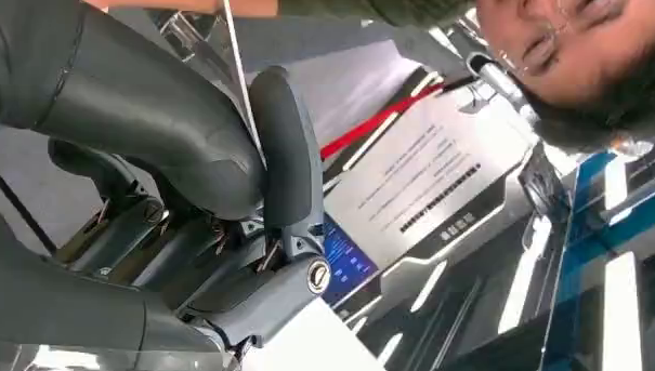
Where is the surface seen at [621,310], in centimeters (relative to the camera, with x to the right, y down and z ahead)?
(163.3, 70.1, 270.9)

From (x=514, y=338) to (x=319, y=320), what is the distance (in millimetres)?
1391

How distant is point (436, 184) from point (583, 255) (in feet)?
9.904

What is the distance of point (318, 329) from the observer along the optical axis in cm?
353.8

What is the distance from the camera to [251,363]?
3.095 metres

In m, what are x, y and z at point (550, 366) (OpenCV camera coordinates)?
(1.216, 0.992, 2.634)

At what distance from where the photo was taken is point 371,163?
22.720 ft

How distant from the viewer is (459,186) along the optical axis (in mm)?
6473

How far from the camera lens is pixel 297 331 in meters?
3.424

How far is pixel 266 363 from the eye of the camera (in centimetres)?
313.8

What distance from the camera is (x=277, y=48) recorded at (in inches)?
113.06

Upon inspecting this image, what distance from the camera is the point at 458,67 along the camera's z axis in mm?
3033

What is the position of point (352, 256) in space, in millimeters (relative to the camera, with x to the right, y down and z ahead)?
(377, 1129, 7429)

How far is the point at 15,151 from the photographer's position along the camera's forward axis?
1.861 metres

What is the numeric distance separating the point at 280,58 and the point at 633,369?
2536 mm
